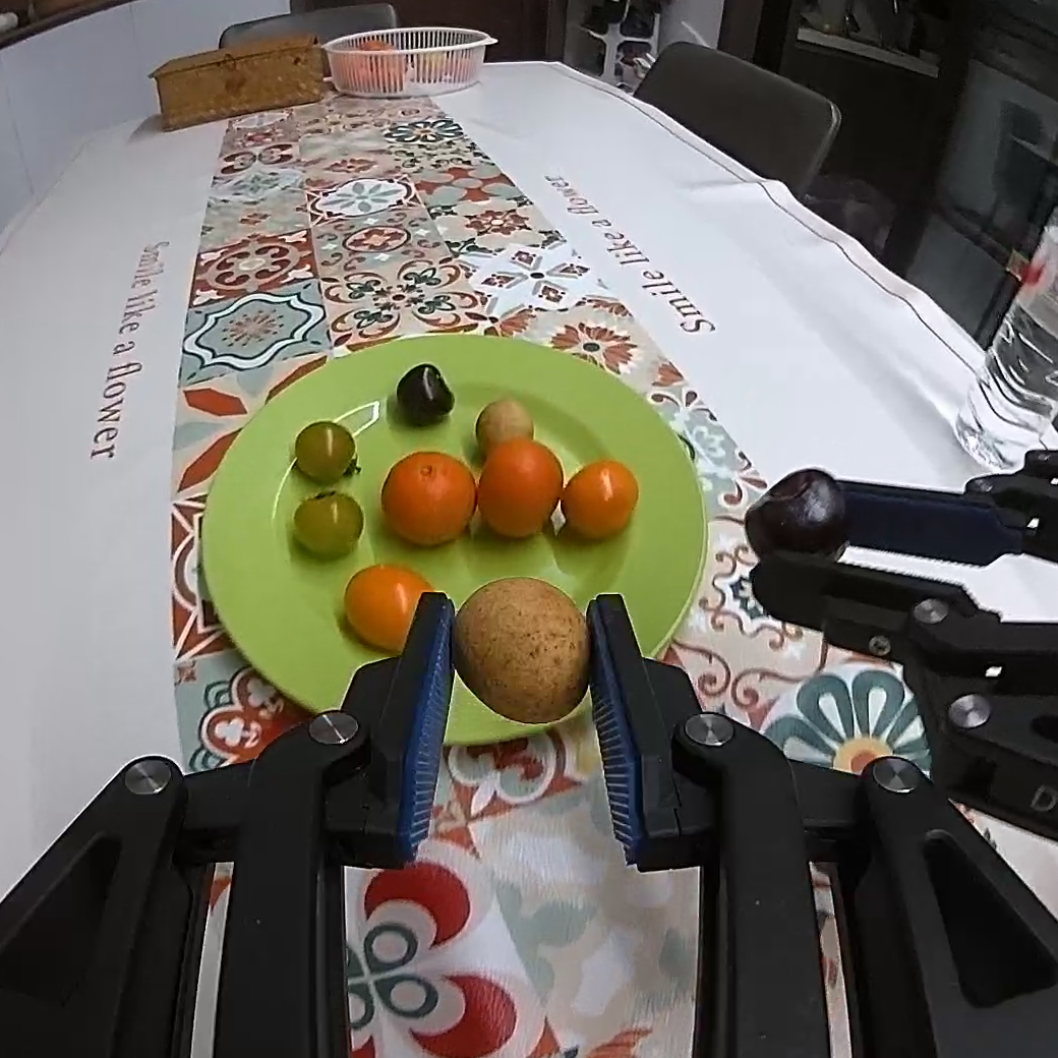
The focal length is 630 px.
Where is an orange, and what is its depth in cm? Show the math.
Location: (427, 493)
Opposite edges: (428, 451), (428, 546)
Size in pixels = 546 − 451 = 95 px
Actual size ≈ 3.9 cm
Distance = focal length × actual size ÷ size in pixels = 630 × 3.9 ÷ 95 = 25.9 cm
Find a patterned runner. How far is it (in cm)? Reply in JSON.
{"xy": [518, 953], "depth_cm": 15.5}
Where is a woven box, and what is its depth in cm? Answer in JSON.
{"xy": [281, 71], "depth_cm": 73.4}
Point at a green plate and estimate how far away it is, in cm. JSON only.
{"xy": [275, 595], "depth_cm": 22.9}
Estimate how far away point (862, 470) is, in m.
0.31
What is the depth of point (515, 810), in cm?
19.2
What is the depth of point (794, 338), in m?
0.40
